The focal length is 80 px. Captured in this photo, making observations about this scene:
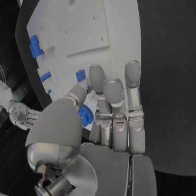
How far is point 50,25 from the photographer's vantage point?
0.490 feet

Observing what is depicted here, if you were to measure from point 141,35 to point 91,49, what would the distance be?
0.09m

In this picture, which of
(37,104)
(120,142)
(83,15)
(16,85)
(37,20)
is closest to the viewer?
(120,142)

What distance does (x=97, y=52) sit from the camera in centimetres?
14.1

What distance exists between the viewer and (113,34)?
11.5cm

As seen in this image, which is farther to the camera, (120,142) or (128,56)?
(128,56)

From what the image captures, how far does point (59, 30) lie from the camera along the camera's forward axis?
0.476 feet

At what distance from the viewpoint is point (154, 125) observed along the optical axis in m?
0.16

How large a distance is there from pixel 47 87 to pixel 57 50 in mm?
171

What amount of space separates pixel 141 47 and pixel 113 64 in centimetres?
5.4

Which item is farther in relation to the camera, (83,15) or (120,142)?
(83,15)

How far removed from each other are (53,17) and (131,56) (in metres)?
0.19

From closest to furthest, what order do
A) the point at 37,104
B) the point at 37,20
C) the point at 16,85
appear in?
the point at 37,20 → the point at 16,85 → the point at 37,104

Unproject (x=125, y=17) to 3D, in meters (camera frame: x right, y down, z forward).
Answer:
(0.044, -0.095, 0.094)

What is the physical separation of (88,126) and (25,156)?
2.853ft

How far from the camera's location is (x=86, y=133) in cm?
34.9

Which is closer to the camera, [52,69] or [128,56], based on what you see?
[128,56]

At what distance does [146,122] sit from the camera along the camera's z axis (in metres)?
0.17

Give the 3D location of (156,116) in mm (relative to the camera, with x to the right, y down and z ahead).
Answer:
(130, 32, 150)

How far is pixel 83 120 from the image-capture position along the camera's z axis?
25.1 centimetres

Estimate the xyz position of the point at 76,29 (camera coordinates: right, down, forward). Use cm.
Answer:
(-3.9, -10.7, 12.8)

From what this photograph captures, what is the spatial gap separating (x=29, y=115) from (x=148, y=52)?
408 millimetres

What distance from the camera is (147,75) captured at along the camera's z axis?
0.12m
